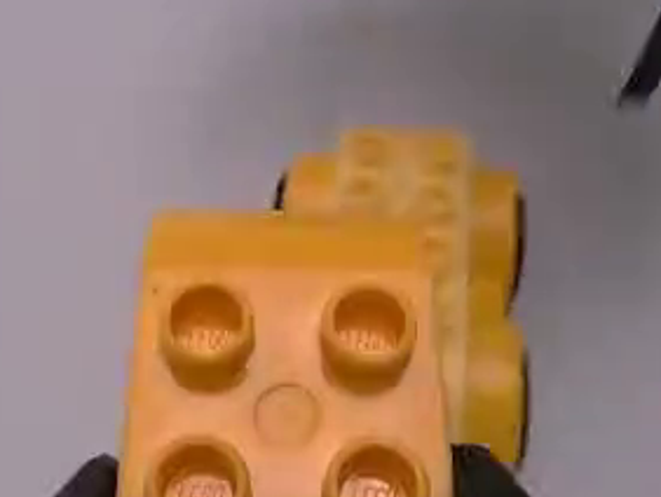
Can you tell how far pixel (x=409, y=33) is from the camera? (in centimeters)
32.2 cm from the camera.
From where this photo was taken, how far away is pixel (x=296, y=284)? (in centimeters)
Looks like 9.8 cm.
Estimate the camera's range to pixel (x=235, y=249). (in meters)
Estimated at 0.100 m.
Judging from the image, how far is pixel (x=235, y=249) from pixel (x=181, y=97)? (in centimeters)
Somewhere around 20.6 cm.
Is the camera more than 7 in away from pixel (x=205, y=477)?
No
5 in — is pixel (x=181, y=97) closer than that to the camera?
No
